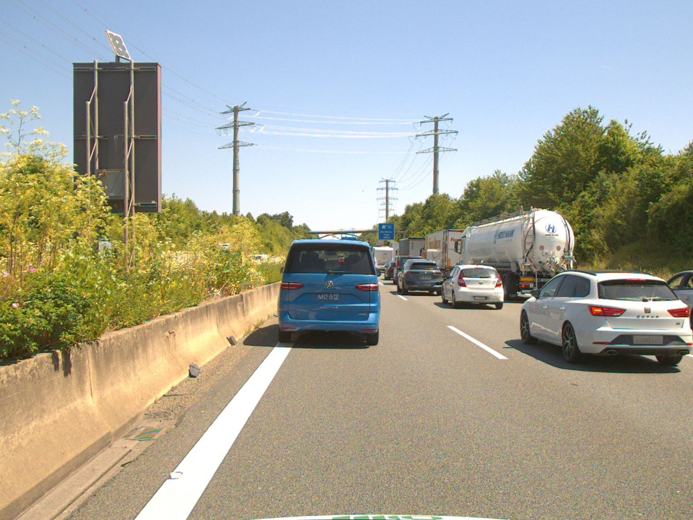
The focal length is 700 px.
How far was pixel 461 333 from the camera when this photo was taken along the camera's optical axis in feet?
50.5

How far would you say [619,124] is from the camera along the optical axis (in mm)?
67176

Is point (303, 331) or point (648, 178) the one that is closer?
point (303, 331)

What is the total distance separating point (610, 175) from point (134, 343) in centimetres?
5908

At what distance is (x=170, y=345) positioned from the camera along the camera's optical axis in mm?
8689

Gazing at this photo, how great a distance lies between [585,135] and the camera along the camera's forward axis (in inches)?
2537

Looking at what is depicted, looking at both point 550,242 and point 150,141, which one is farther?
point 550,242

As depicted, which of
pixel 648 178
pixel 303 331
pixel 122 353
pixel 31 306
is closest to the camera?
pixel 31 306

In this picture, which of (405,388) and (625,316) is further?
(625,316)

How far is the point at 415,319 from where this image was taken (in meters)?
19.0

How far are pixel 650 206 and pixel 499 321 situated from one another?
1134 inches

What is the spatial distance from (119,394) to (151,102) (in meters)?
5.06

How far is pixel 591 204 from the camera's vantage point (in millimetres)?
58612

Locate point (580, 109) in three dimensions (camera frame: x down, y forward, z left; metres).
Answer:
(-14.36, 70.07, -23.47)

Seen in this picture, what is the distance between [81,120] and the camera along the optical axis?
10.2m

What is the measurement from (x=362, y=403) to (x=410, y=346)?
521 centimetres

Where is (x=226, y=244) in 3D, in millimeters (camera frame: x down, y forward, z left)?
(-352, 16736, 2864)

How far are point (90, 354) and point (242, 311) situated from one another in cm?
877

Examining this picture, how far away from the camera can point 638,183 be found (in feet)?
157

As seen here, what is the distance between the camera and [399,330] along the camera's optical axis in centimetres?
1585

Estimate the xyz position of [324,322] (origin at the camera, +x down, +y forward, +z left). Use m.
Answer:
(1.04, 12.24, 0.38)

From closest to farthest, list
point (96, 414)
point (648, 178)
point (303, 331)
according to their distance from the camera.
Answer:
point (96, 414), point (303, 331), point (648, 178)

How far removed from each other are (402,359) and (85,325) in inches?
239
